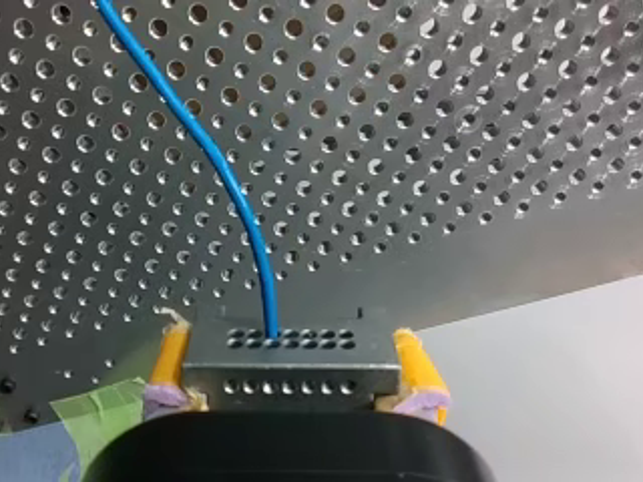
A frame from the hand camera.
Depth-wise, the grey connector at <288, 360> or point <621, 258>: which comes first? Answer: the grey connector at <288, 360>
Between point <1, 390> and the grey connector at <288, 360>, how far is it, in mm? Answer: 358 millimeters
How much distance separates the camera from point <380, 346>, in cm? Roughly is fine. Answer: 11 centimeters
